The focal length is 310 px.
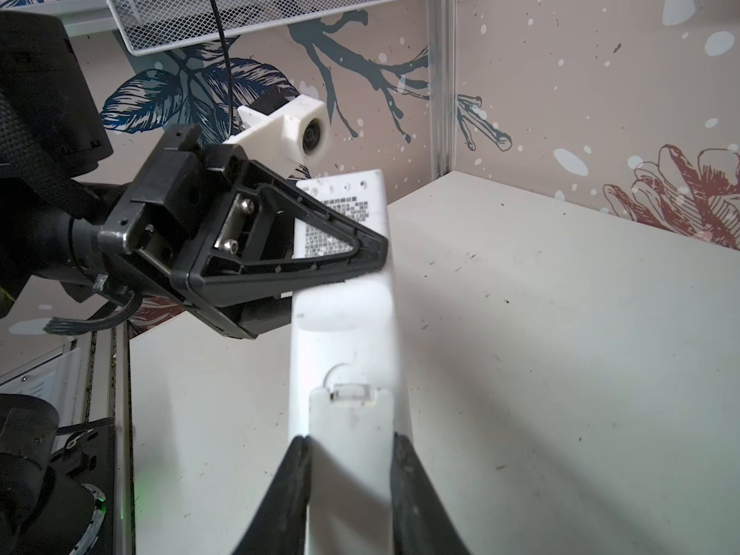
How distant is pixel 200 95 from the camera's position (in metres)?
0.45

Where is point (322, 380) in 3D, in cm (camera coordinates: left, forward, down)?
(1.9, 12.3, 3.8)

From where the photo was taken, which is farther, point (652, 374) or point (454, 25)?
point (454, 25)

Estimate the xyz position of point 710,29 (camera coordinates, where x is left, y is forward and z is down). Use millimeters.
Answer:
(-397, 387, -273)

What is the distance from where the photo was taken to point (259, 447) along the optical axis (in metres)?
0.31

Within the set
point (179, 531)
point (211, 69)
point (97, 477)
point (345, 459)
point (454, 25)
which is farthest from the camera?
point (454, 25)

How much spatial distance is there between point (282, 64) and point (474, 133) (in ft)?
1.36

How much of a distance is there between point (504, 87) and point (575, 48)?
0.12 m

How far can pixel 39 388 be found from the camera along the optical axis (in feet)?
1.32

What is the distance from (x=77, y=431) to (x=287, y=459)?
1.360 feet

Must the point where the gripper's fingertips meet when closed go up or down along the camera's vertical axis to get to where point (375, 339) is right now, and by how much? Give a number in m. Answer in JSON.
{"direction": "up", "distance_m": 0.026}

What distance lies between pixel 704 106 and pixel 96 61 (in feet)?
2.53

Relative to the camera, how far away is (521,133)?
606 mm

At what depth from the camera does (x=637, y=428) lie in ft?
0.92

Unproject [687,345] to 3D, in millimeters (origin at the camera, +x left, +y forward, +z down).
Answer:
(-313, 331, 63)

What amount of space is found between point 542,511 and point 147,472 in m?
0.36

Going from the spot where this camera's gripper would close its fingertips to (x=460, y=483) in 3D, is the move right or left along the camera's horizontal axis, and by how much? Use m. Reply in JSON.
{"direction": "right", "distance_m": 0.081}

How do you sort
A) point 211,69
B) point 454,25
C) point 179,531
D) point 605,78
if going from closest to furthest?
point 179,531 < point 211,69 < point 605,78 < point 454,25

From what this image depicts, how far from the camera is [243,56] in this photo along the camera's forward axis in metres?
0.46

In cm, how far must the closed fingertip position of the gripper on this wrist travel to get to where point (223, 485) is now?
26.8

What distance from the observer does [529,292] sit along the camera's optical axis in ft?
1.36

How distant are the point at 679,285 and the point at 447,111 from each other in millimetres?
505

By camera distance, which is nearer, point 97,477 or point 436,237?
point 97,477

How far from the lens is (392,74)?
615mm

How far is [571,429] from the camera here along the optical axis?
287mm

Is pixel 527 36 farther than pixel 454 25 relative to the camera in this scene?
No

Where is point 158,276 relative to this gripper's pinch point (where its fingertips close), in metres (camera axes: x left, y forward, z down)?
(0.084, 0.033, -0.050)
